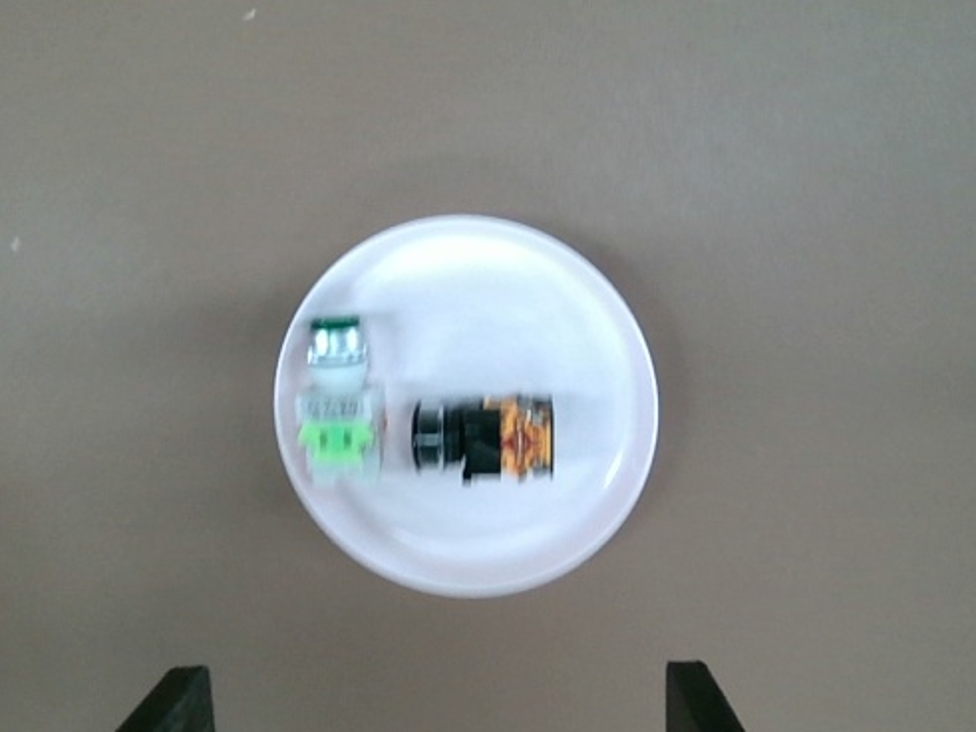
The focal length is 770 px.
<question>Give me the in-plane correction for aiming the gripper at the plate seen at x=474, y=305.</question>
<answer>right 0.5 cm; up 7.9 cm</answer>
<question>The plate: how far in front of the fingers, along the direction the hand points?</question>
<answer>21.9 cm</answer>
